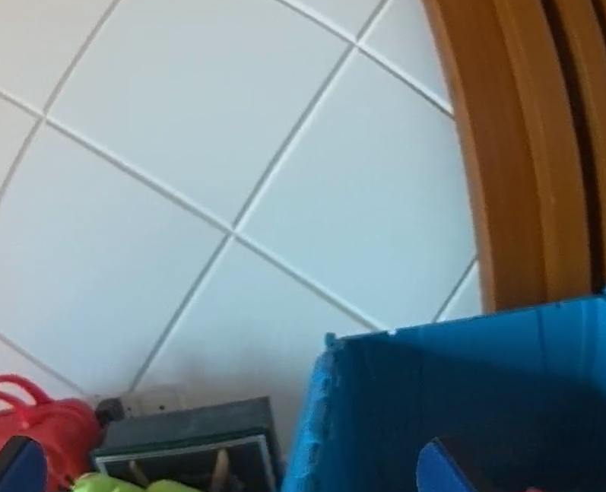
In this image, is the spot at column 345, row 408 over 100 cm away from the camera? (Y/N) N
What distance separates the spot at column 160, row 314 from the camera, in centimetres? Around 82.3 cm
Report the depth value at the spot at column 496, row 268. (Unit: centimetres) Around 77.3 cm
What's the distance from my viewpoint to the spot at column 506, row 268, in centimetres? Around 77.5 cm
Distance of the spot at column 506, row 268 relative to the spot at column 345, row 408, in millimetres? Around 456 mm
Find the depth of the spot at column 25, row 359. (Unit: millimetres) Around 796 mm
